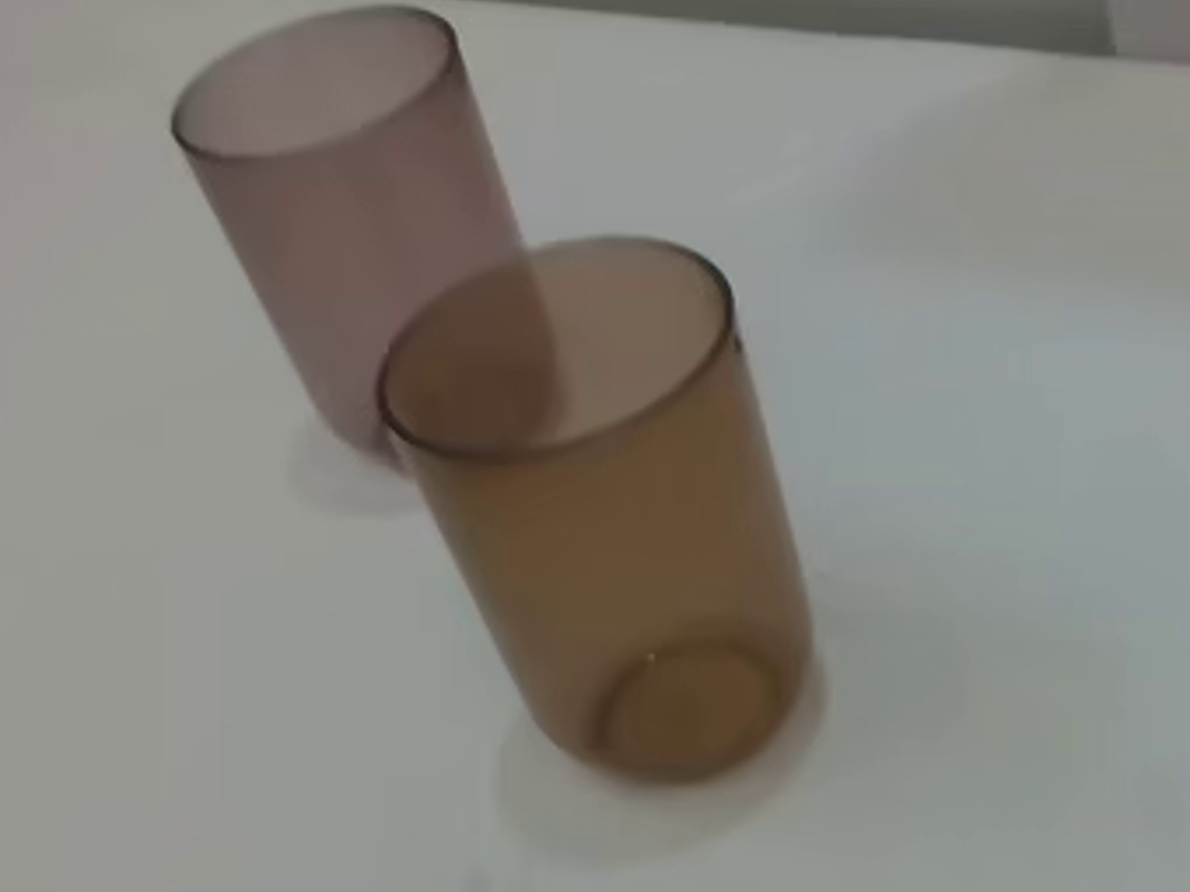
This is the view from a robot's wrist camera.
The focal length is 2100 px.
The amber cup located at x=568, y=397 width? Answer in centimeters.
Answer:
About 6cm.
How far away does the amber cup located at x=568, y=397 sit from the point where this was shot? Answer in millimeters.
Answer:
About 417mm.
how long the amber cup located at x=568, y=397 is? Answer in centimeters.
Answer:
About 11cm.
